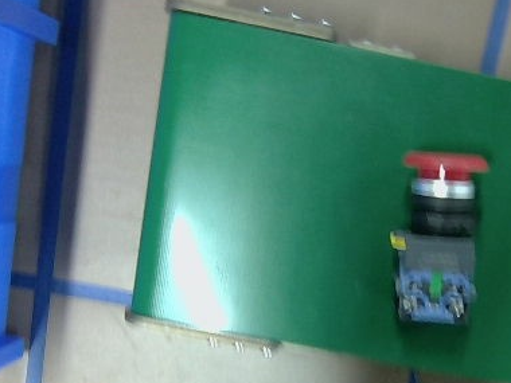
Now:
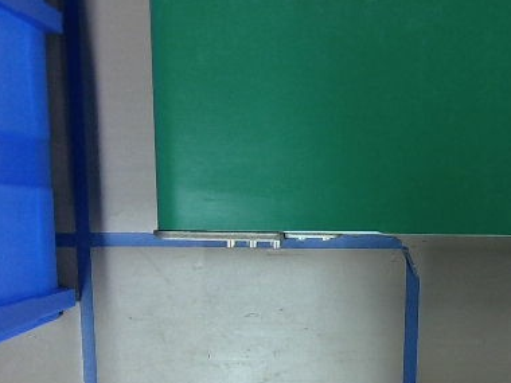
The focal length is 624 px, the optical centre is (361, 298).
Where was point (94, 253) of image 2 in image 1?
[54, 301]
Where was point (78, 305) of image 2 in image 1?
[26, 356]
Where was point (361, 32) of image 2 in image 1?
[410, 130]
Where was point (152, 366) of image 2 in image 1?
out of view
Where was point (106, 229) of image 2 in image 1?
[73, 276]
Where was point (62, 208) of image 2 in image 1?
[25, 245]
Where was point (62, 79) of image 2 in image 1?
[47, 98]
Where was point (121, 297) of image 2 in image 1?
[78, 355]
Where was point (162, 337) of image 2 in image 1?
out of view
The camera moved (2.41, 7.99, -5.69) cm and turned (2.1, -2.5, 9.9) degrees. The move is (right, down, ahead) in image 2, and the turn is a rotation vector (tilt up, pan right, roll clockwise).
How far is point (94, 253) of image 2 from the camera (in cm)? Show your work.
Match in image 1: (54, 301)
Lens distortion: small
Corrected for the turn = (54, 301) rotated by (-2.1, 2.5, -9.9) degrees = (93, 373)
Shift in y = 373 - 253 = 120 px
Pixels from centre = 373 - 298 = 75 px
Depth = (focal length × move down - pixels from centre × move ahead) / shift = (624 × 7.99 - 75 × (-5.69)) / 120 = (4985.76 - (-426.75)) / 120 = 5412.51 / 120 = 45.1 cm
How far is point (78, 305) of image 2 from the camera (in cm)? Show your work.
Match in image 1: (26, 356)
Lens distortion: small
Corrected for the turn = (26, 356) rotated by (-2.1, 2.5, -9.9) degrees = (75, 431)
Shift in y = 431 - 305 = 126 px
Pixels from centre = 431 - 298 = 133 px
Depth = (focal length × move down - pixels from centre × move ahead) / shift = (624 × 7.99 - 133 × (-5.69)) / 126 = (4985.76 - (-756.77)) / 126 = 5742.53 / 126 = 45.6 cm
